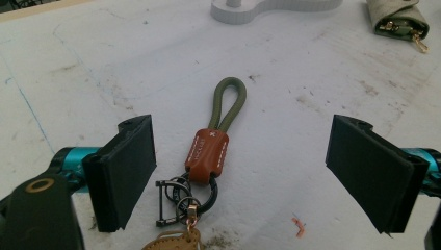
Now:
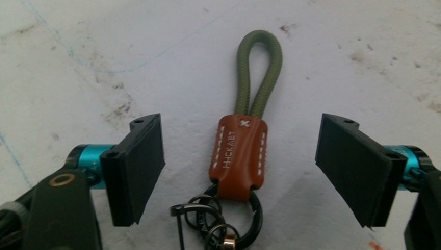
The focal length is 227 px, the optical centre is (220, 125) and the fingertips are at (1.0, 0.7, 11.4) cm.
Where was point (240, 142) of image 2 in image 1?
[208, 145]
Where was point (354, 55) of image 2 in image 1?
[299, 98]
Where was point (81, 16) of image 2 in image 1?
[108, 60]
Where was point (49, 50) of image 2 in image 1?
[83, 81]
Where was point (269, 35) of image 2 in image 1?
[238, 80]
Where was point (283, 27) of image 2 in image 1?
[251, 76]
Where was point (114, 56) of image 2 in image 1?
[129, 88]
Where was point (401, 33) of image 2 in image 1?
[335, 86]
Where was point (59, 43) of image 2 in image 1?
[91, 77]
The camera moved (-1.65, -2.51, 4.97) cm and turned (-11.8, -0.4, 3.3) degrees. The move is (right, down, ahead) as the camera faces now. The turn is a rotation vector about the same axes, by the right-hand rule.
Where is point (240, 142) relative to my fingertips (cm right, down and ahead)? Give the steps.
Match in image 1: (208, 145)
Lens distortion: small
Without the rotation = (208, 145) rotated by (11.8, 0.4, -3.3) degrees = (209, 99)
Disparity in y = 99 - 142 = -43 px
Pixels from centre = 99 - 125 = -26 px
Depth = (focal length · move down - pixels from centre · move ahead) / disparity = (227 · (-2.51) - (-26) · 4.97) / (-43) = (-569.77 - (-129.22)) / (-43) = -440.55 / (-43) = 10.2 cm
Right of the camera = (x - centre x) · depth / focal length = (240 - 220) · 10.2 / 227 = 0.9 cm
Down from the camera = (y - centre y) · depth / focal length = (142 - 125) · 10.2 / 227 = 0.8 cm
From the fingertips = (right, down, depth) - fingertips = (0.9, 0.8, 10.2) - (1.0, 0.7, 11.4) = (-0.1, 0.1, -1.2) cm
Between the fingers? yes
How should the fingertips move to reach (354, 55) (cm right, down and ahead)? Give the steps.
Match in image 1: (299, 98)
Lens distortion: small
Without the rotation = (299, 98) rotated by (11.8, 0.4, -3.3) degrees = (302, 44)
Disparity in x = 302 - 354 = -52 px
Pixels from centre = 302 - 220 = 82 px
Depth = (focal length · move right - pixels from centre · move ahead) / disparity = (227 · (-1.65) - 82 · 4.97) / (-52) = (-374.55 - 407.54) / (-52) = -782.09 / (-52) = 15.0 cm
Right of the camera = (x - centre x) · depth / focal length = (354 - 220) · 15.0 / 227 = 8.9 cm
Down from the camera = (y - centre y) · depth / focal length = (55 - 125) · 15.0 / 227 = -4.6 cm
From the fingertips = (right, down, depth) - fingertips = (8.9, -4.6, 15.0) - (1.0, 0.7, 11.4) = (7.9, -5.3, 3.6) cm
Between the fingers? no
